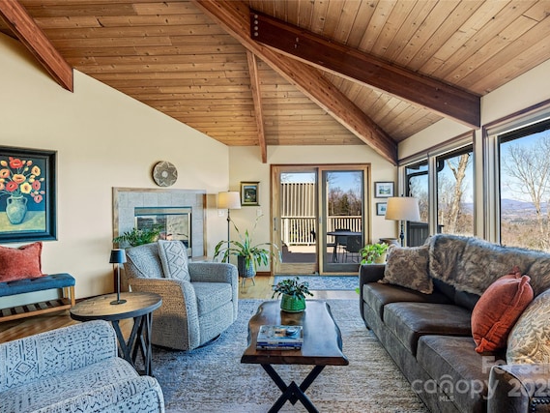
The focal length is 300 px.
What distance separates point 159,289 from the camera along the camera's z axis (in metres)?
2.59

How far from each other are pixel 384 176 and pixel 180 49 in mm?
3889

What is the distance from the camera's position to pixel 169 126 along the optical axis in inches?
192

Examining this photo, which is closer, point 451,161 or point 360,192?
point 451,161

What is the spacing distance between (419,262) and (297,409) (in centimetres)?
180

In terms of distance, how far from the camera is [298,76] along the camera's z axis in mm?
3581

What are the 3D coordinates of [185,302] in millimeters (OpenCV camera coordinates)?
(-757, 806, 2556)

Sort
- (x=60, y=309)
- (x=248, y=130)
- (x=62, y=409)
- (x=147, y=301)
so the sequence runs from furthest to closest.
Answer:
1. (x=248, y=130)
2. (x=60, y=309)
3. (x=147, y=301)
4. (x=62, y=409)

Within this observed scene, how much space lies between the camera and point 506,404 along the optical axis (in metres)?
1.14

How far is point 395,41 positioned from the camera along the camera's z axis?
273cm

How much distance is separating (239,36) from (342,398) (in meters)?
3.22

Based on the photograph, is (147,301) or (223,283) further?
(223,283)

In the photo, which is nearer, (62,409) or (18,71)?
(62,409)

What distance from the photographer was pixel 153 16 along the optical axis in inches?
125

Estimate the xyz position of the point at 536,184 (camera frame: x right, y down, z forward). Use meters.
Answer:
(2.18, -0.19, 2.56)

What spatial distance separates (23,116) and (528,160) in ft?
17.6

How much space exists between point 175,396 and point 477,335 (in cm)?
194

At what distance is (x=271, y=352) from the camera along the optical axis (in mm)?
1698

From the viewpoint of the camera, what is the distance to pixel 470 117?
10.1ft

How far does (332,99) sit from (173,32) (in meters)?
2.09

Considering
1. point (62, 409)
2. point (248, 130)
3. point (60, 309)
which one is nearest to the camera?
point (62, 409)

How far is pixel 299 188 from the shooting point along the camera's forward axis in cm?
595

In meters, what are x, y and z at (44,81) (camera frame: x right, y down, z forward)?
(-2.88, -1.56, 3.79)
